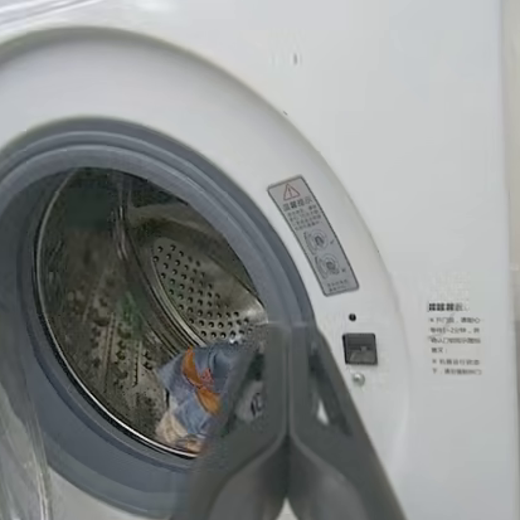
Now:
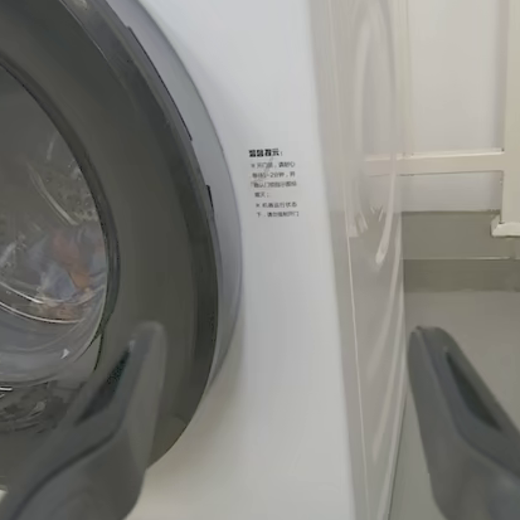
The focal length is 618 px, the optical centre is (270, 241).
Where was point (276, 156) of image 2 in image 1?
[458, 311]
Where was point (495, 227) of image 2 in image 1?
out of view
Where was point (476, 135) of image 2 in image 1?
out of view
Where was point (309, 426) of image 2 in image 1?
out of view
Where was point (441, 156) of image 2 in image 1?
out of view
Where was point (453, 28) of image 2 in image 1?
out of view
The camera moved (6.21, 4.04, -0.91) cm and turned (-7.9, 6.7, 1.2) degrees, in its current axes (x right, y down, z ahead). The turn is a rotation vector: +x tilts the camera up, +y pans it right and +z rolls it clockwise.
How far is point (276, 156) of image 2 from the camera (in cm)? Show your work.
Same point in image 1: (458, 311)
Lens distortion: small
Corrected for the turn = (458, 311) rotated by (7.9, -6.7, -1.2) degrees = (381, 222)
Disparity in x = 381 - 276 = 105 px
Pixels from centre = 381 - 270 = 111 px
Depth = (focal length * move right - pixels from centre * move ahead) / disparity = (618 * 6.21 - 111 * (-0.91)) / 105 = (3837.78 - (-101.01)) / 105 = 3938.79 / 105 = 37.5 cm
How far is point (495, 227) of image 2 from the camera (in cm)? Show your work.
Same point in image 1: out of view, so can't triangulate
Depth by eye ~ 110.4 cm
